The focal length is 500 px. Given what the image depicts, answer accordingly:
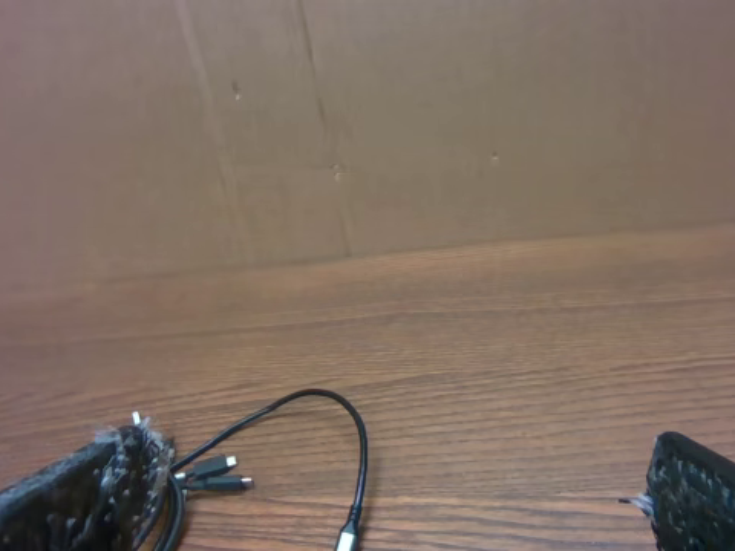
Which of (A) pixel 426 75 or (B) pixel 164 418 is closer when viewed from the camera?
(B) pixel 164 418

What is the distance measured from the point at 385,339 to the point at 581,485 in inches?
8.92

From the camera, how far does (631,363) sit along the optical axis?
37.3 centimetres

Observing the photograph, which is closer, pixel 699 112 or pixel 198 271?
pixel 699 112

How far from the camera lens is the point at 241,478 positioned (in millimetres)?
347

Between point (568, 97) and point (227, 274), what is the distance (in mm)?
484

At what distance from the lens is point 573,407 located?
0.345 m

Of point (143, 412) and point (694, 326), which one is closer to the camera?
point (694, 326)

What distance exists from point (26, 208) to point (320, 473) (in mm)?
627

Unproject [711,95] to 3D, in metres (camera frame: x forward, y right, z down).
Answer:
(0.504, 0.372, -0.195)

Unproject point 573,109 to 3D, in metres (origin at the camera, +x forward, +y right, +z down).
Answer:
(0.537, 0.231, -0.186)

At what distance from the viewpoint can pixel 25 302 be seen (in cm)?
73.9

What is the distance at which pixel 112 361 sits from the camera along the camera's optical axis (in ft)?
1.748

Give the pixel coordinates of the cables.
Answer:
(359, 487)

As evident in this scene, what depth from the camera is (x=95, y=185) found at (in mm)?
689

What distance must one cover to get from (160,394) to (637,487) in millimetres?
391

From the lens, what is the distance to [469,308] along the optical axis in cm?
49.3

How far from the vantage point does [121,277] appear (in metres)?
0.749
